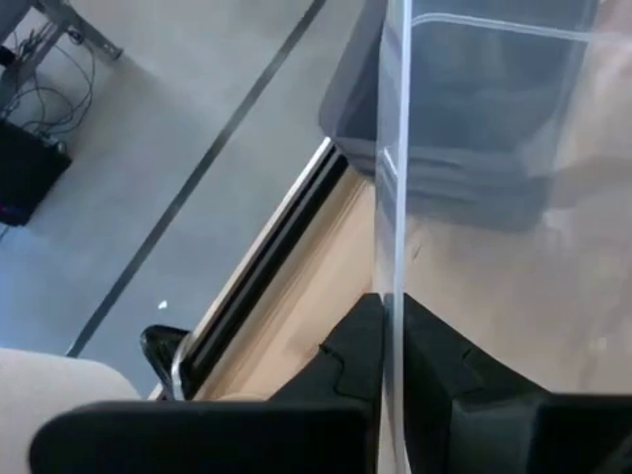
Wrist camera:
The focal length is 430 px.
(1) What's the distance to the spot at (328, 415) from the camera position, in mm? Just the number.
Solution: 34
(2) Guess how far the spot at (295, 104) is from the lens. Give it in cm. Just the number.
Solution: 173.7
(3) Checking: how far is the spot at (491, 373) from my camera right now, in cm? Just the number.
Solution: 6.3
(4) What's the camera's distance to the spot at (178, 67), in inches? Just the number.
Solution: 88.8
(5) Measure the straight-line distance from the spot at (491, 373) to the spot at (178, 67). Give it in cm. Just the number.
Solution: 247.9
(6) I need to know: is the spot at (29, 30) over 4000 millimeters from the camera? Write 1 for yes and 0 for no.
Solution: 0
